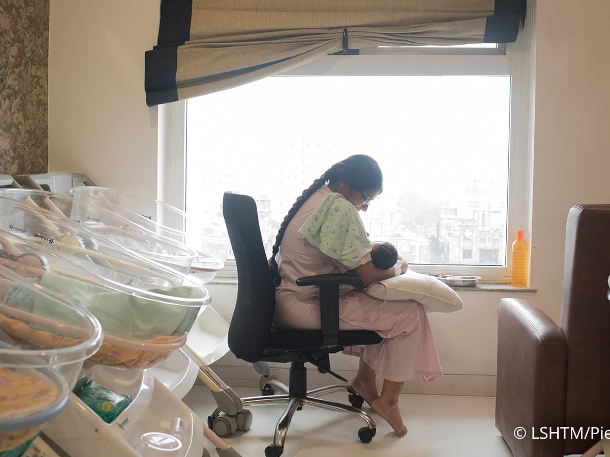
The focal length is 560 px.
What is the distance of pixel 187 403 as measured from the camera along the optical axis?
2.69 m

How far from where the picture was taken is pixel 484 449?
2.21m

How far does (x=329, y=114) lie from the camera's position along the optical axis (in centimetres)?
309

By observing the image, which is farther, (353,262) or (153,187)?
(153,187)

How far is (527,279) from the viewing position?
2846 millimetres

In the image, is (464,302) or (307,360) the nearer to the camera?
(307,360)

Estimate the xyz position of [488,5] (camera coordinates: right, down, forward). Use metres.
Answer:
(0.93, -1.13, 2.78)

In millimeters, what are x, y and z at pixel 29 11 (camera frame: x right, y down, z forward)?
(-1336, -1056, 2804)

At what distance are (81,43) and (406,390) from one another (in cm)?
247

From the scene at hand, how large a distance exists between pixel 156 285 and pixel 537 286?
210 centimetres

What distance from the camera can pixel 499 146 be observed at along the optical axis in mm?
3001

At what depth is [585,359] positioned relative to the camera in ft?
5.55

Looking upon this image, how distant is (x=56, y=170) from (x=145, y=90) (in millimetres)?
648

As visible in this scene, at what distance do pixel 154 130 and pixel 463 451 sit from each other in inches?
84.4

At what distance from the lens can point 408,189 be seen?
3053 mm

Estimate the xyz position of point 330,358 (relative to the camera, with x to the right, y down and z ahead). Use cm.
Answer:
(14, 69, 298)

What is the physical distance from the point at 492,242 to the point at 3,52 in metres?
2.58

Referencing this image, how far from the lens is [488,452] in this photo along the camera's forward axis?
7.16ft

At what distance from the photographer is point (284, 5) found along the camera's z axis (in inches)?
112

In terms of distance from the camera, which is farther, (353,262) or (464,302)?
(464,302)

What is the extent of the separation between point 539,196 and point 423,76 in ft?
2.94
